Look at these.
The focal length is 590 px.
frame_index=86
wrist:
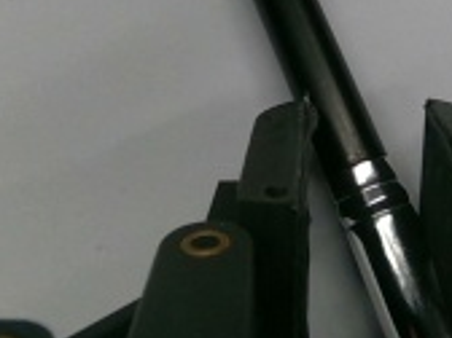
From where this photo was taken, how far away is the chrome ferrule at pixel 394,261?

8.7 centimeters

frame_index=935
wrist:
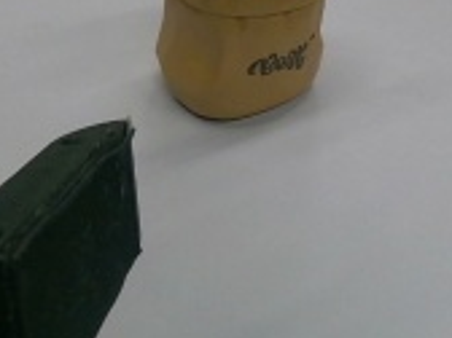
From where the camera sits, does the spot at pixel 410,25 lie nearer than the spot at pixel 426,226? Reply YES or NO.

NO

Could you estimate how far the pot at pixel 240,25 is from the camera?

25.6 centimeters

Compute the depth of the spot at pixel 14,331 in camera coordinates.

7.1 centimeters

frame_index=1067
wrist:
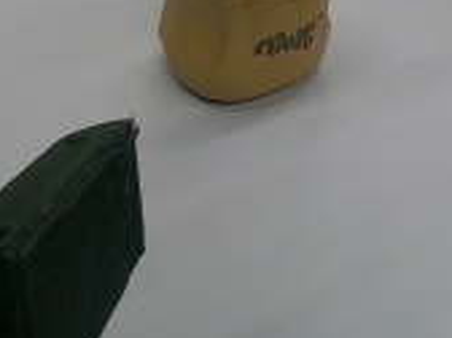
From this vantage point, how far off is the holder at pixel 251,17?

25.0 centimeters

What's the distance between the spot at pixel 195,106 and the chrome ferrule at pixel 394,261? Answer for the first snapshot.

5.2 centimeters

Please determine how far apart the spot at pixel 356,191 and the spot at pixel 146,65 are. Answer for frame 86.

5.4 centimeters

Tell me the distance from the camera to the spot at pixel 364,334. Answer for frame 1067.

19.9 centimeters

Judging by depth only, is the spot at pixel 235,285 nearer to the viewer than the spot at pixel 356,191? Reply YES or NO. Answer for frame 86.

YES

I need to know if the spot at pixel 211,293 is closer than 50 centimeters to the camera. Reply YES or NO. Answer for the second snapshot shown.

YES

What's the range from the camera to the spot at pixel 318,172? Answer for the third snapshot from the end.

9.8 centimeters

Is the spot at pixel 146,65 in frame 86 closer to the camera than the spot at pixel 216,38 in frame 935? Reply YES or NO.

YES

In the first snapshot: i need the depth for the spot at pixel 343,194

9.1 centimeters

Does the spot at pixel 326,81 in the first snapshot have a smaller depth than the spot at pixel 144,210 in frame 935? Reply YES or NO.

YES

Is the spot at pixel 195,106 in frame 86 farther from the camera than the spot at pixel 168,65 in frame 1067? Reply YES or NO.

NO

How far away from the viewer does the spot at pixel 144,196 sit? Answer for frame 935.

26.1 centimeters

